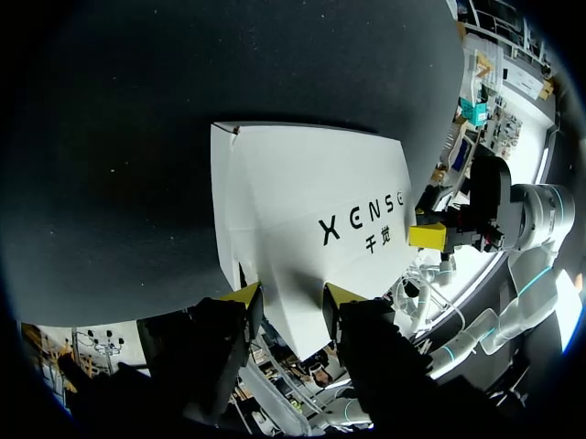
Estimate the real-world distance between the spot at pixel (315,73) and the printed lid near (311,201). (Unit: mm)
110 millimeters

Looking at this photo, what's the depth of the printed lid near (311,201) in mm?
107 millimeters

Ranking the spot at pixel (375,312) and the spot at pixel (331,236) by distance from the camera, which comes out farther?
the spot at pixel (331,236)

